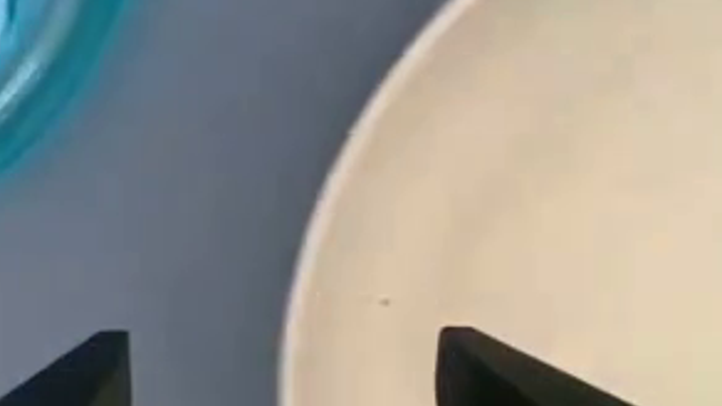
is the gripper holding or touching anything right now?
nothing that can be seen
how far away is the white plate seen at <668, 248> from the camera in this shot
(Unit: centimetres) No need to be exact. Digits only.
18
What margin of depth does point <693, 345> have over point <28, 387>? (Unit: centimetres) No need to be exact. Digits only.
11
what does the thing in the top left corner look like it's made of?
it looks like shiny, see-through plastic or glass.
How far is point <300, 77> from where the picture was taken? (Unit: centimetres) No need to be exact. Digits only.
17
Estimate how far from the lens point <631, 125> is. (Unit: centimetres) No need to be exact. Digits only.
17
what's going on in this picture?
a blurry close-up of a big round cream plate-like thing on a grey surface, with part of a shiny turquoise object in the top left corner and two dark gripper fingertips at the bottom.
